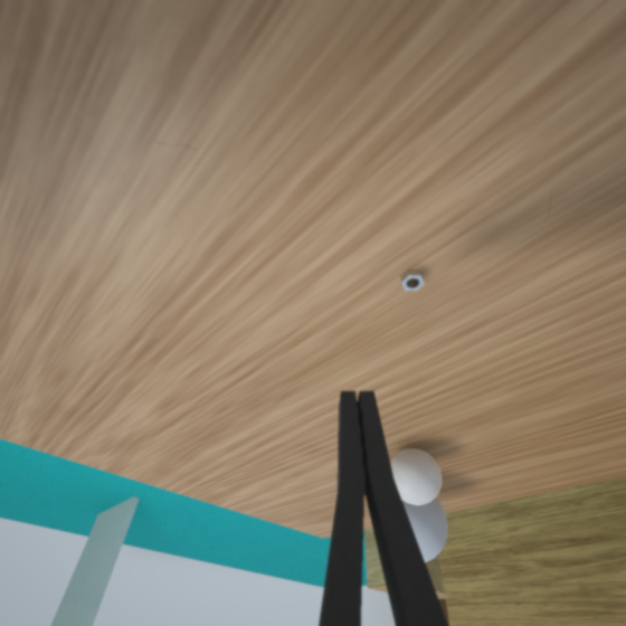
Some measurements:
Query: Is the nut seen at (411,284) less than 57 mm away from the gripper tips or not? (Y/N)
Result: N
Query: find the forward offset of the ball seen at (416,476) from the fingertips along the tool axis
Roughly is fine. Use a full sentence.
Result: The gripper's remaining advance to be level with the ball seen at (416,476) is 4 cm.
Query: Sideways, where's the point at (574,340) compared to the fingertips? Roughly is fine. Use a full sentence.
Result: The sideways correction needed to align the end effector with the point at (574,340) is 13 cm to the right.
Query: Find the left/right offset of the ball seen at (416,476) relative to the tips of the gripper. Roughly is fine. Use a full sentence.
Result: The sideways correction needed to align the end effector with the ball seen at (416,476) is 7 cm to the right.
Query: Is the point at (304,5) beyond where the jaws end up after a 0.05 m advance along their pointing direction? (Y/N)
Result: Y
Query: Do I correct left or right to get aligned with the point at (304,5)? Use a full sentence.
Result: Horizontally, the point at (304,5) is offset from the gripper to the left.
